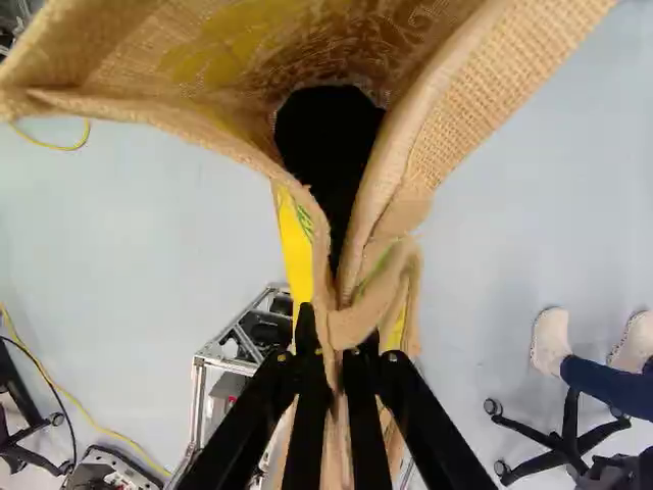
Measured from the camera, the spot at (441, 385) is 113 cm away.
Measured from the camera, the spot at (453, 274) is 102 cm away.
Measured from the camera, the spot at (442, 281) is 103 cm away.
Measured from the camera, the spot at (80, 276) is 113 cm away.
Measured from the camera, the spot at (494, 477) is 121 cm away.
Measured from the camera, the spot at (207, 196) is 103 cm away.
